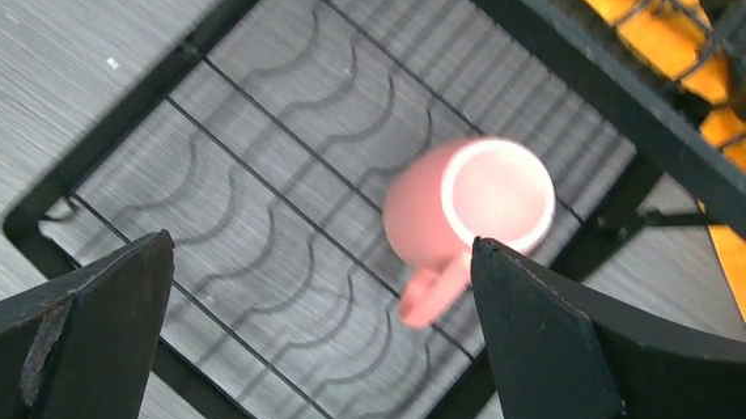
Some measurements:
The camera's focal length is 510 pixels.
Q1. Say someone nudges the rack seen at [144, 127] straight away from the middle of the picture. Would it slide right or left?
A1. Left

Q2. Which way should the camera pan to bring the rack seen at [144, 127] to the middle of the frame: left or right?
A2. Left

